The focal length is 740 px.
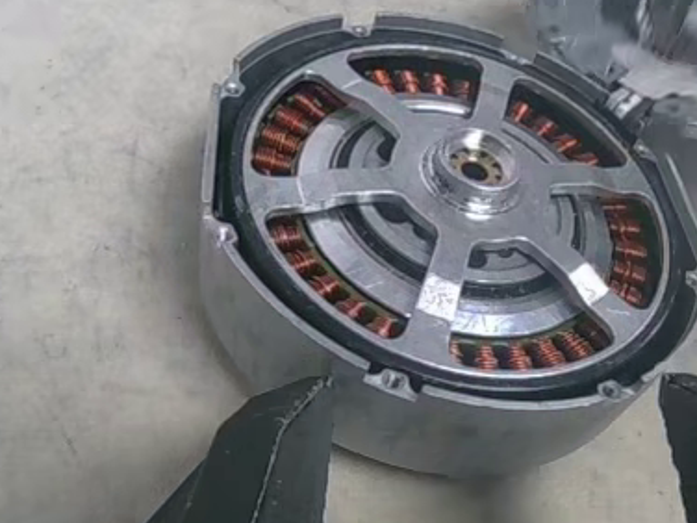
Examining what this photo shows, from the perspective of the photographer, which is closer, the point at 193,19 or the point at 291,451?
the point at 291,451

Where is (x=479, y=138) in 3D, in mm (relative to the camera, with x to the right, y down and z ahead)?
(24, -22, 134)

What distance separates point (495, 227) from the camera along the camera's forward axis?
122mm

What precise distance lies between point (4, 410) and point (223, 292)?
39mm

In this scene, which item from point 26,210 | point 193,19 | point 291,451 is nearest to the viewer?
point 291,451

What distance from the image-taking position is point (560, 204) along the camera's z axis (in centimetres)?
13.0

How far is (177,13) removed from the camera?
0.597 ft

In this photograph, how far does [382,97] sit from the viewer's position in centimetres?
13.9

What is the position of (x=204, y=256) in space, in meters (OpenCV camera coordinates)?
(-0.023, -0.001, 0.120)

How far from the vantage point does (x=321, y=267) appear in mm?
117

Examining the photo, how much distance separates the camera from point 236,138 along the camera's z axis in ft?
0.420

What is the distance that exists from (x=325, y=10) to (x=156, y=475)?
5.12 inches

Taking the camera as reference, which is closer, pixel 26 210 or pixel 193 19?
pixel 26 210

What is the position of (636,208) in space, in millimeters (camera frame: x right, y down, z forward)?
(53, -10, 132)

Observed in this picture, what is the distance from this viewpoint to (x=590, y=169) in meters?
0.134

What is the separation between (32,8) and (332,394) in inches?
4.80

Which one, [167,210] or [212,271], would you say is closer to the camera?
[212,271]

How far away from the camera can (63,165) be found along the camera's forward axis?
0.491ft

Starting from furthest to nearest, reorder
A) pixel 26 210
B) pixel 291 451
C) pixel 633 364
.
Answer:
pixel 26 210
pixel 633 364
pixel 291 451

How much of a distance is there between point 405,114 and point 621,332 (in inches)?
2.18

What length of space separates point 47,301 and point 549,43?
4.36 inches

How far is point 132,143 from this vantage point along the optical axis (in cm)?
15.6

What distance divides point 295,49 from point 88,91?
0.048 meters
